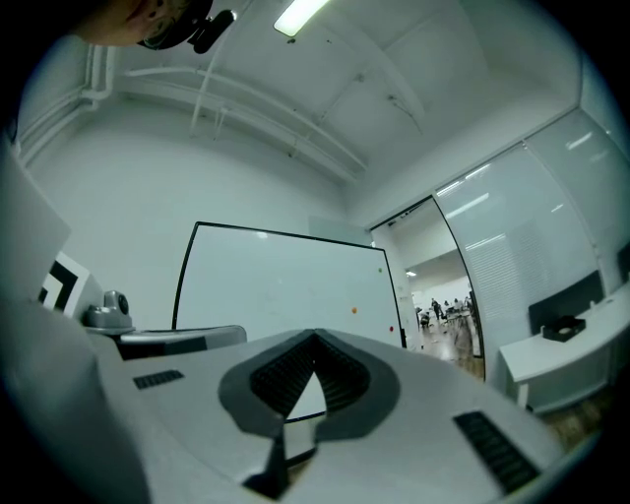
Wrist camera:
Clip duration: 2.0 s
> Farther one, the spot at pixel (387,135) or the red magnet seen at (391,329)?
The spot at pixel (387,135).
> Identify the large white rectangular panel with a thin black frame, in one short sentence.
It is a whiteboard.
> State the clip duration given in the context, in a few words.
2.0 s
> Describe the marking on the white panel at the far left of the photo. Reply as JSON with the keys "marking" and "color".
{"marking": "bold angular shapes", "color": "black"}
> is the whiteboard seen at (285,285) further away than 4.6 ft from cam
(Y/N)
N.
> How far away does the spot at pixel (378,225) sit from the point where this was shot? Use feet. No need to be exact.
6 ft.
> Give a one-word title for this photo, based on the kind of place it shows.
Office
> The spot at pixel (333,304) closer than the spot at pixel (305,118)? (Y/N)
Y.
